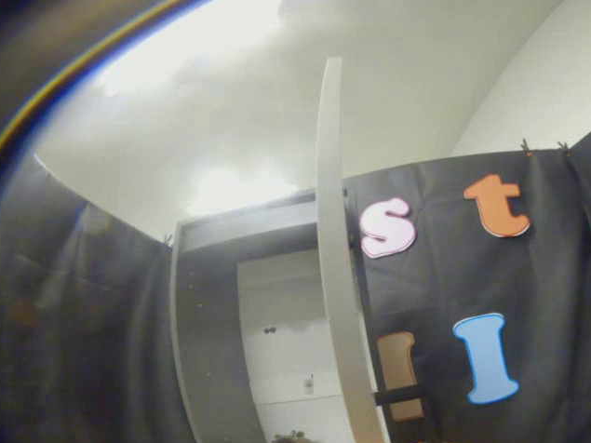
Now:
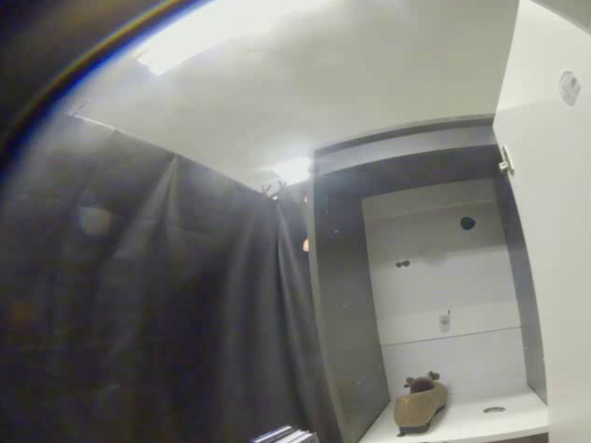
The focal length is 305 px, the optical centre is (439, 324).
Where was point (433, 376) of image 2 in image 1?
[296, 434]
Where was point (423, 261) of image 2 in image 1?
[288, 327]
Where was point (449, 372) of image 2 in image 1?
[313, 430]
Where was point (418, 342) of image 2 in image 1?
[285, 403]
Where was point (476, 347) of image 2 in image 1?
[336, 407]
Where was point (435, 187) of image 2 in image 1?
[303, 254]
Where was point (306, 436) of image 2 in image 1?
out of view
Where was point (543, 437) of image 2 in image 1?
out of view
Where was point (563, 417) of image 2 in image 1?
out of view
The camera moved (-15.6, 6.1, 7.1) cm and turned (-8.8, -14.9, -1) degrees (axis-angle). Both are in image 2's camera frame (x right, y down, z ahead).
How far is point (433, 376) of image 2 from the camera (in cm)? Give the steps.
Same point in image 1: (296, 434)
Lens distortion: too large to triangulate
Depth by eye ≈ 73.4 cm
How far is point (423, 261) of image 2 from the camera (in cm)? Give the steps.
Same point in image 1: (288, 327)
Lens distortion: too large to triangulate
Depth by eye ≈ 73.3 cm
